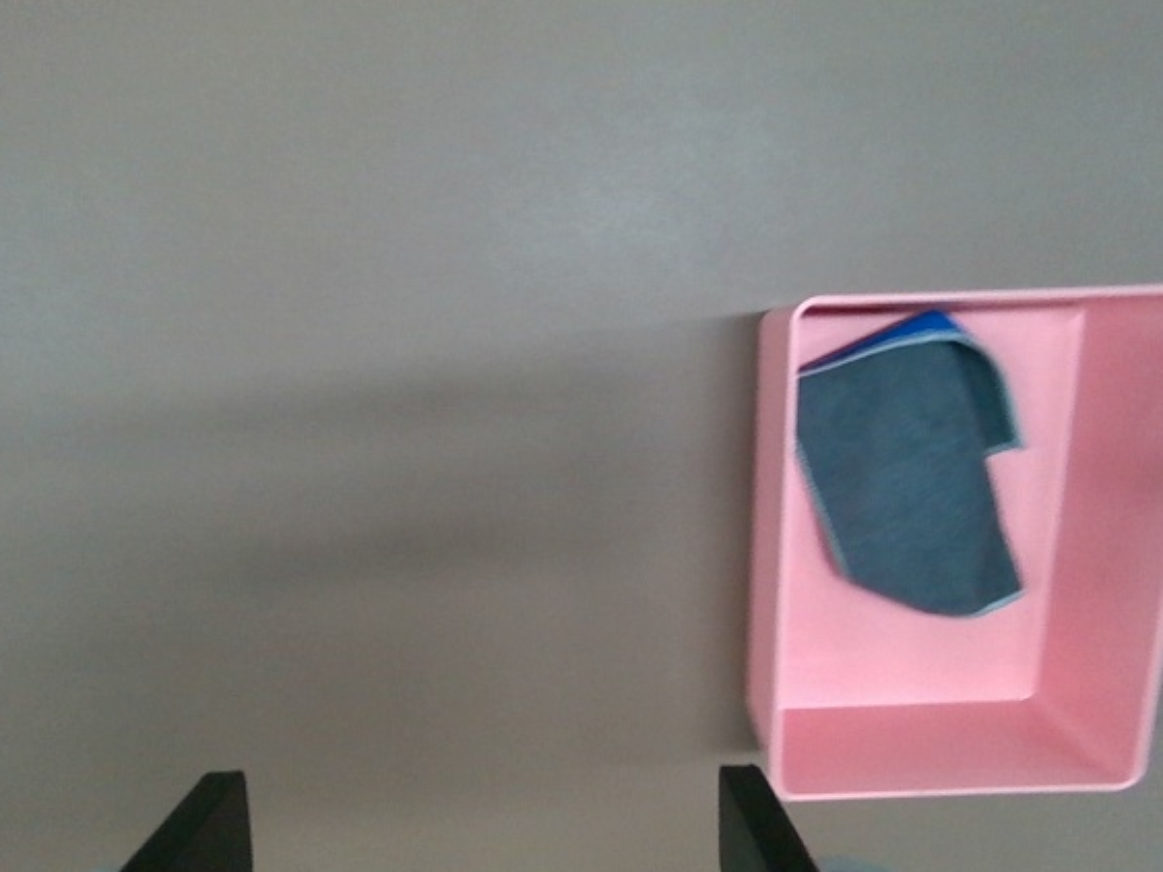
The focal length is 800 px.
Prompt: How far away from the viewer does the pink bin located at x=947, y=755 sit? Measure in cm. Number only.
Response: 55.4

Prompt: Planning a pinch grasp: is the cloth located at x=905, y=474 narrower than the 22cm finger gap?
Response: Yes.

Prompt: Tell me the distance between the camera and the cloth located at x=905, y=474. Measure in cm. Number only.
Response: 54.9

